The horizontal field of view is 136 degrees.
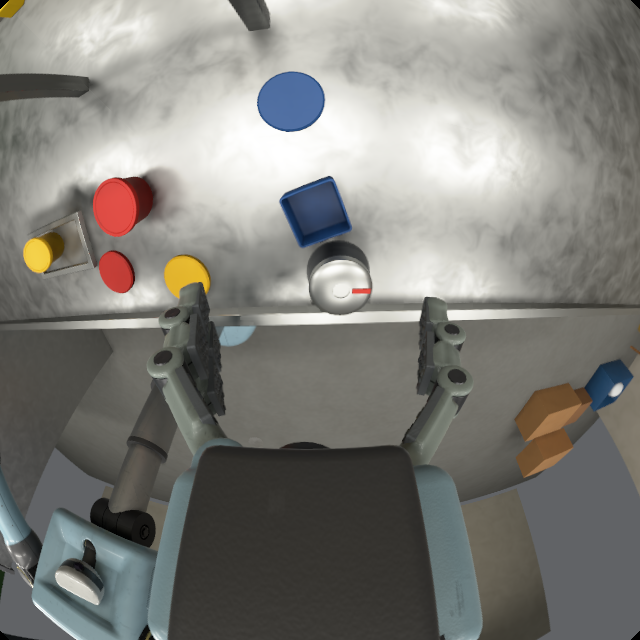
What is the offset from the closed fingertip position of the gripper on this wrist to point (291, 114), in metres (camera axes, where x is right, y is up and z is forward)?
(-0.035, 0.263, 0.131)

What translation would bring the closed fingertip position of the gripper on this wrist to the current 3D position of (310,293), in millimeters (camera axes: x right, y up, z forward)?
(-11, 33, 229)

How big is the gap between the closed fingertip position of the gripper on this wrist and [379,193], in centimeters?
28.6

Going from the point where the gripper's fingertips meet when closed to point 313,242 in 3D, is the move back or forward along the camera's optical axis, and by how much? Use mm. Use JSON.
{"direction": "forward", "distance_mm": 201}

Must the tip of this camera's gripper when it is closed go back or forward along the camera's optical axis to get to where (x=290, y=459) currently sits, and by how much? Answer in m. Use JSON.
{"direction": "back", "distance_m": 0.113}

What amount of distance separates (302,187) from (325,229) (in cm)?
7.5

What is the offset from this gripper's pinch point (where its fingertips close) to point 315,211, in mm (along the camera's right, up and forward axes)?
(-4, 151, 218)

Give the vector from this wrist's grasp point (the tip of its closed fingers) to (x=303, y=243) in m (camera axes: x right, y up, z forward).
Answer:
(-0.020, 0.101, 0.213)

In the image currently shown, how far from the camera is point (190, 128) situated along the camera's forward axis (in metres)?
0.285

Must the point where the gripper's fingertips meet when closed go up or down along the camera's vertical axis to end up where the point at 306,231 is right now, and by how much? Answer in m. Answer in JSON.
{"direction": "up", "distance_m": 0.126}

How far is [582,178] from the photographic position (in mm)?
288

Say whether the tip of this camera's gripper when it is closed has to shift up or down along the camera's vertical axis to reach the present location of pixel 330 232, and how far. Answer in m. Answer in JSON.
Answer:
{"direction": "up", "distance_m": 0.116}

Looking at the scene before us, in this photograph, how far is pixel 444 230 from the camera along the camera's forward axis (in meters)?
0.381

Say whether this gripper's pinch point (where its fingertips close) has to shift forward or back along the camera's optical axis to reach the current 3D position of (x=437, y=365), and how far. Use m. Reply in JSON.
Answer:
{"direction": "back", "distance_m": 0.048}

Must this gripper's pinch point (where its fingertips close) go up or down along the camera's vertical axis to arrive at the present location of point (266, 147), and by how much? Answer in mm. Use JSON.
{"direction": "up", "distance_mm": 233}

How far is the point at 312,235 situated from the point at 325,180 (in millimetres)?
92

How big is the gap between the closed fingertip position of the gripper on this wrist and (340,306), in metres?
0.240

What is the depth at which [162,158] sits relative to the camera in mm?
306

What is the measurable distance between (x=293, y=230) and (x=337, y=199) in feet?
0.268

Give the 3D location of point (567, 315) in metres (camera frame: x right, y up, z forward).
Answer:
(0.588, 0.011, 0.447)
